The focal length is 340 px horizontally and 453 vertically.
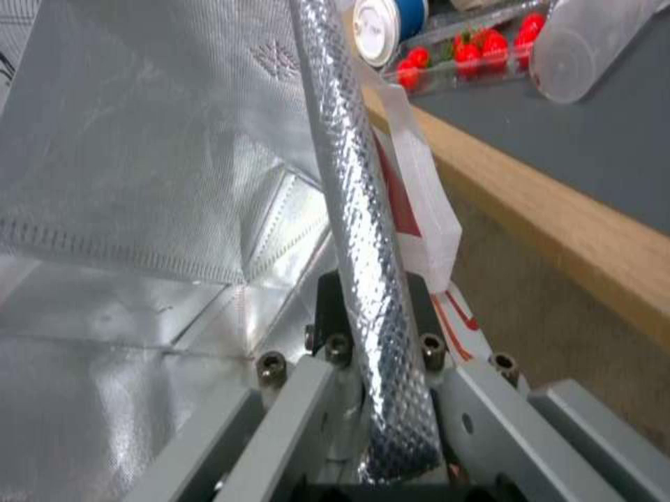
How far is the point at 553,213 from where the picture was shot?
0.747 ft

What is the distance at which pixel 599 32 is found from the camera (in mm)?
262

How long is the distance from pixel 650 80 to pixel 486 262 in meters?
0.915

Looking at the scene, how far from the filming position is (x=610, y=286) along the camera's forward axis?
0.188 metres

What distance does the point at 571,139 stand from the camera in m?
0.263

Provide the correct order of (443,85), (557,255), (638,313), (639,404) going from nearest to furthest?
(638,313) → (557,255) → (443,85) → (639,404)

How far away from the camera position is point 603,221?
0.683ft

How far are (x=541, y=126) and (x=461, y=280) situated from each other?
89.3cm

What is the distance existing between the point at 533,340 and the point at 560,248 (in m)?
0.837

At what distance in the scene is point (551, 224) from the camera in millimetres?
224

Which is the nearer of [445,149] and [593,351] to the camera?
[445,149]

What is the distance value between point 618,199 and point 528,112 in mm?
119

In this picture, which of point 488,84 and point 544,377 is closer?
point 488,84

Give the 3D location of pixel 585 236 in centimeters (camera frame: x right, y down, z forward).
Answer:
(15.5, -0.9, 20.7)

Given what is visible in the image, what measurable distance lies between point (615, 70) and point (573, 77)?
0.046 m

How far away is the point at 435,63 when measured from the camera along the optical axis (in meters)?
0.432

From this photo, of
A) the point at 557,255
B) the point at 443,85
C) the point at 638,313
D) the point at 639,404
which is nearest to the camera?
the point at 638,313

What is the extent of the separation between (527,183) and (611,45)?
11.9cm

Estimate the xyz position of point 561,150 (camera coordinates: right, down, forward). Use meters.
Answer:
(0.176, -0.061, 0.261)

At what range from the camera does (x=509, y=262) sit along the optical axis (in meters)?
1.096

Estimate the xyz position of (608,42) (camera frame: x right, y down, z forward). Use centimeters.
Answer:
(21.9, -12.8, 26.8)

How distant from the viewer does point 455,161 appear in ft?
1.014

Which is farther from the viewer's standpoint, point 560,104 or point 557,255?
point 560,104
